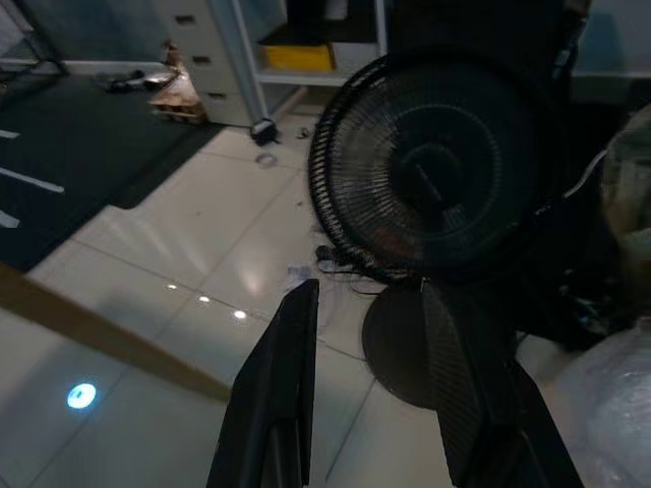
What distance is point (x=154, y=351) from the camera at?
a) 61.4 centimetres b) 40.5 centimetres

a) 61.4 centimetres

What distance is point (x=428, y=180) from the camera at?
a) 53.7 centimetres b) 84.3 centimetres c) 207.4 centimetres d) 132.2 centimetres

a) 53.7 centimetres

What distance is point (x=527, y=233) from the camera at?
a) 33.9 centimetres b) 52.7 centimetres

b) 52.7 centimetres

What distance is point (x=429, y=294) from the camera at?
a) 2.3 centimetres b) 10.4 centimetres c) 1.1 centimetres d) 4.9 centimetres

b) 10.4 centimetres

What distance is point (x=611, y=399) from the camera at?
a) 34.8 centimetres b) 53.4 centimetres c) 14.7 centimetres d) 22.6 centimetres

b) 53.4 centimetres

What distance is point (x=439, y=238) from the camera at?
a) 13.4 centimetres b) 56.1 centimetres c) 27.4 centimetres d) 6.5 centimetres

b) 56.1 centimetres

